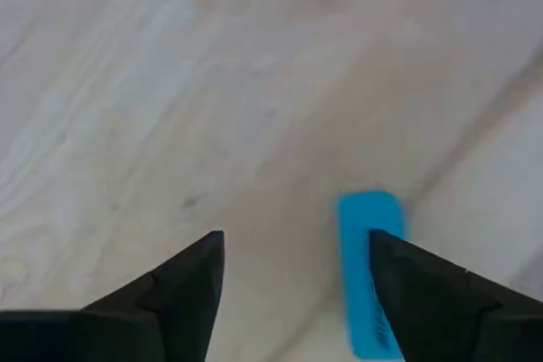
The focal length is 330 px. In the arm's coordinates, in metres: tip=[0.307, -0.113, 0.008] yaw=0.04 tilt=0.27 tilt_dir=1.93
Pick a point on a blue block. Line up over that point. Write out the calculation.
Blue block: at (357, 256)
Going straight down, the gripper lands at: (294, 223)
Gap right in the image ≈ 0.024 m
Gap up in the image ≈ -0.010 m
Image right, in the arm's axes = (cos(yaw), sin(yaw)) = (cos(0.04), sin(0.04)) = (0.999, 0.040)
Image up, in the arm's axes = (-sin(yaw), cos(yaw)) = (-0.040, 0.999)
Move = gap right × image right + gap up × image up = 0.024 × (0.999, 0.040) + (-0.010) × (-0.040, 0.999) = (0.024, -0.009) m
Target = tip + move = (0.307, -0.113) + (0.024, -0.009) = (0.331, -0.122) m
Length of the move = √(0.024² + (-0.009)²) = 0.026 m
Already lined up (within 0.02 m)? 0.026 ≥ 0.02, so no
